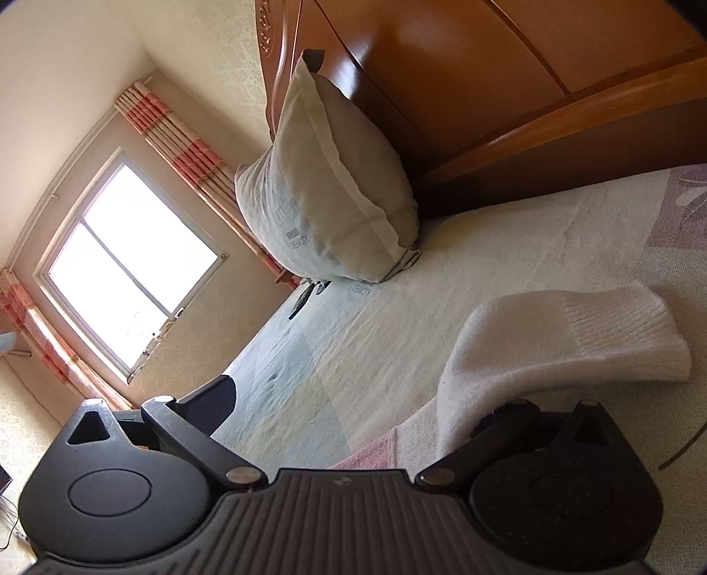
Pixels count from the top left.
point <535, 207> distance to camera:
27.3 cm
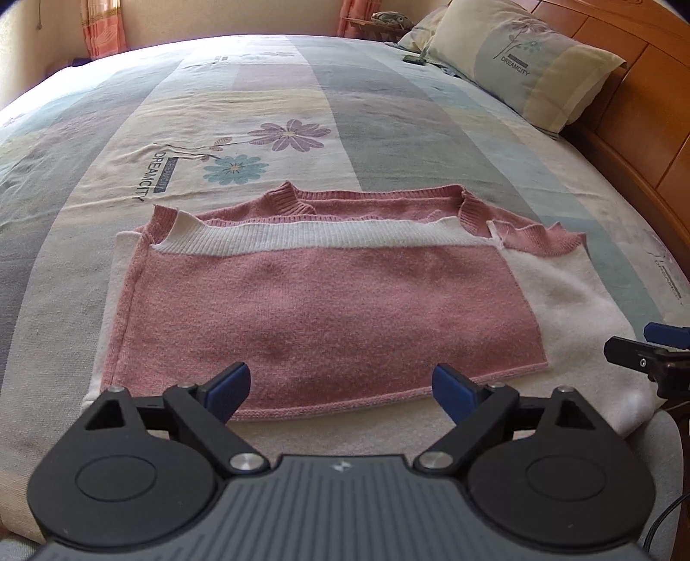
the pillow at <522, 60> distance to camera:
61.1 cm
